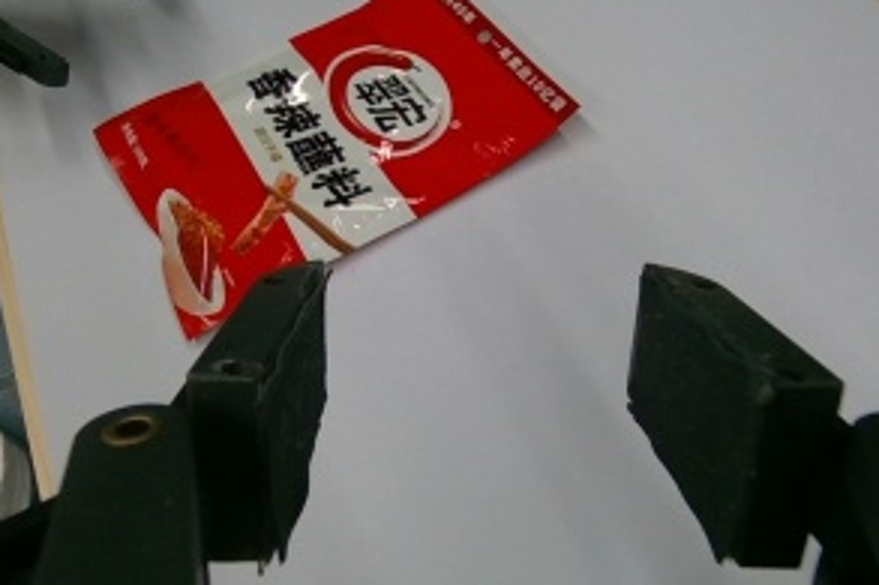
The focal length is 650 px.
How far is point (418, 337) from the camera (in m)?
0.302
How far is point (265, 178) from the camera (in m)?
0.338
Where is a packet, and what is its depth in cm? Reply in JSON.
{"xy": [283, 163], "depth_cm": 34.5}
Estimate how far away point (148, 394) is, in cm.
30.1
